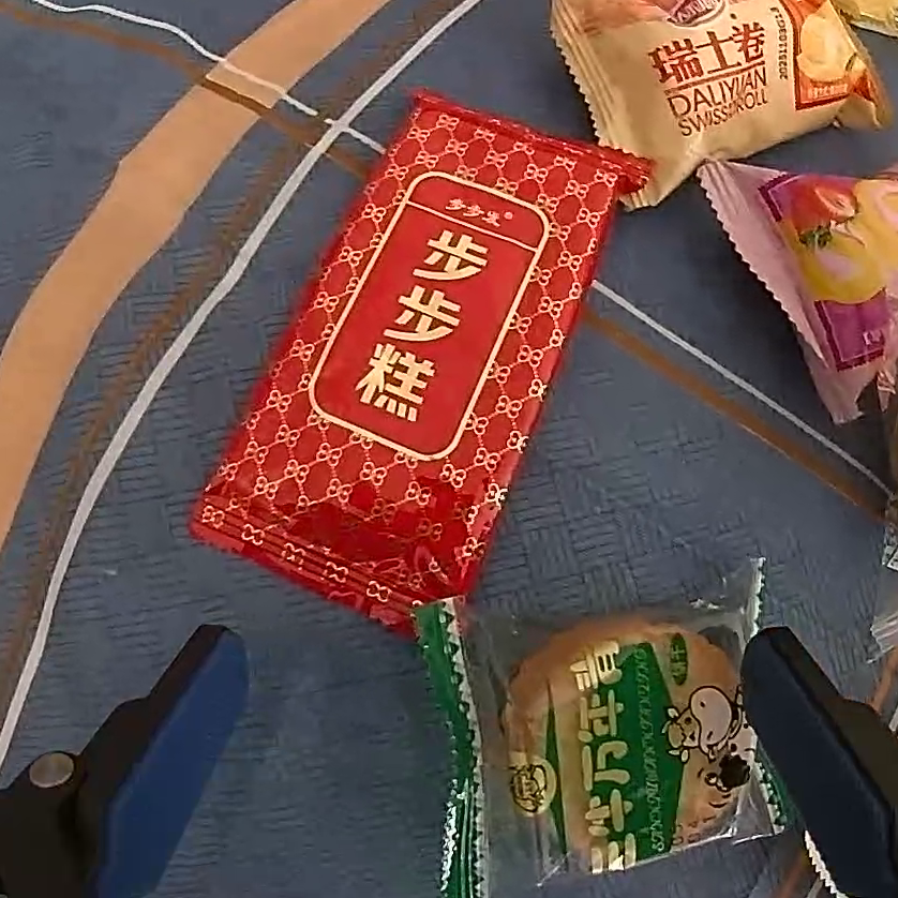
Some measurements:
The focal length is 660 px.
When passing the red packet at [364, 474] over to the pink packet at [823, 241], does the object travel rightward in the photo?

Yes.

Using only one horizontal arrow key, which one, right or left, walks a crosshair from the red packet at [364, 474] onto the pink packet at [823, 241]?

Right.

